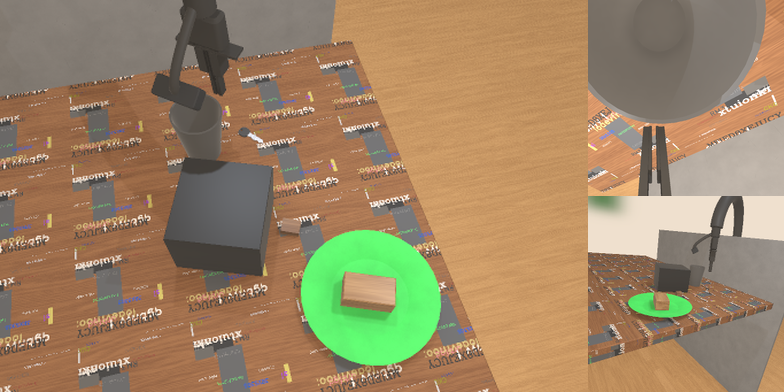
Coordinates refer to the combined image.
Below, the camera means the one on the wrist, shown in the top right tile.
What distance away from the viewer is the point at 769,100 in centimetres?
21.8

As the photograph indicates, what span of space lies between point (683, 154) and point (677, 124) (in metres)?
0.073

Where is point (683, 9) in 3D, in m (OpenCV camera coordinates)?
(-0.004, -0.079, 0.134)

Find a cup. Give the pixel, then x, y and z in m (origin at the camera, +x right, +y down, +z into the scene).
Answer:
(662, 49), at (-0.026, -0.051, 0.151)

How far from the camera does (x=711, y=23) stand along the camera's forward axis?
3.74 inches

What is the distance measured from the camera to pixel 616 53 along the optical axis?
93 millimetres

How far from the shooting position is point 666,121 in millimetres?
82

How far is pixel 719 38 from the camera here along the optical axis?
0.293ft

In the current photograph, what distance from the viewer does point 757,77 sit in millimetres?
196

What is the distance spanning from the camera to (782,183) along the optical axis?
30.3 cm

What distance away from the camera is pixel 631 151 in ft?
0.778

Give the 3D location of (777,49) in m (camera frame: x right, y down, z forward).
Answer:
(0.092, -0.050, 0.181)

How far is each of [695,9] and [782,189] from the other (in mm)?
330
